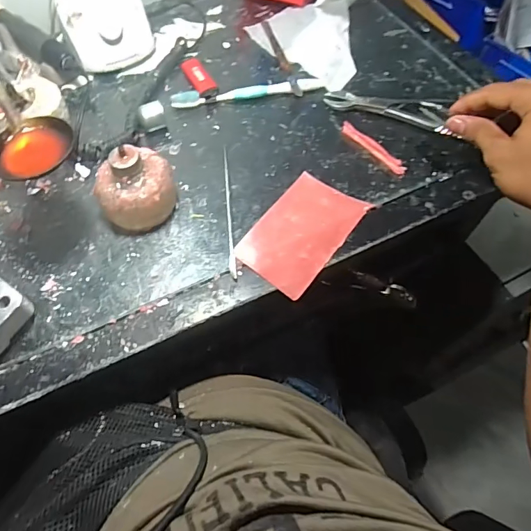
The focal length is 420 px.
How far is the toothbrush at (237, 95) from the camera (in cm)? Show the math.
Edges: (170, 102), (324, 83)
Actual size parallel to the image plane: about 18.7 cm
Size in pixels = sqrt((324 - 170)^2 + (102 - 83)^2) = 155 px
Depth = focal length * actual size / size in pixels = 420 * 18.7 / 155 = 50.7 cm
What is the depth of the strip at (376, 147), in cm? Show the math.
Edges: (342, 124), (405, 173)
Actual size parallel to the image plane: about 8.6 cm
Size in pixels = sqrt((405 - 342)^2 + (173 - 124)^2) = 80 px
Depth = focal length * actual size / size in pixels = 420 * 8.6 / 80 = 45.1 cm
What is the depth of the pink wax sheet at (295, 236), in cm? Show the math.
Edges: (334, 188), (261, 278)
Actual size parallel to the image plane: about 11.3 cm
Size in pixels = sqrt((334 - 261)^2 + (278 - 188)^2) = 116 px
Depth = focal length * actual size / size in pixels = 420 * 11.3 / 116 = 40.9 cm
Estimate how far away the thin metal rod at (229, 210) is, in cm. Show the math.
Edges: (223, 151), (235, 281)
Actual size parallel to the image plane: about 13.3 cm
Size in pixels = sqrt((235 - 223)^2 + (281 - 151)^2) = 131 px
Depth = focal length * actual size / size in pixels = 420 * 13.3 / 131 = 42.6 cm
